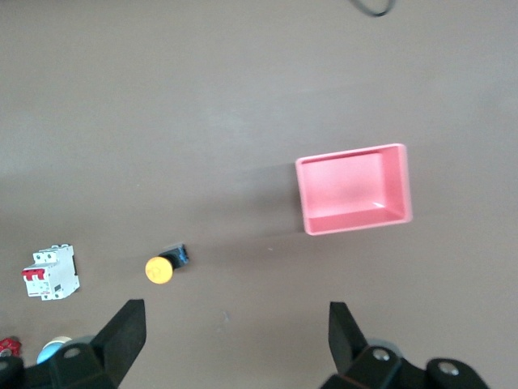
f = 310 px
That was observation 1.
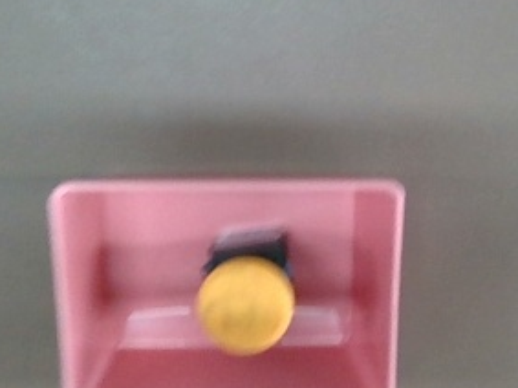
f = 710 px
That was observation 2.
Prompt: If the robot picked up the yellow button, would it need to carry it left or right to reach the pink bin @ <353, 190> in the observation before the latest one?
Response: right

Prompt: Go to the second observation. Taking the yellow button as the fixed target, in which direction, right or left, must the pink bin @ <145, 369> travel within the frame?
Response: right

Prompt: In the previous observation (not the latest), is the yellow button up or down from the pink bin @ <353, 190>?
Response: down

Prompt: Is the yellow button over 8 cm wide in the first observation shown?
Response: no

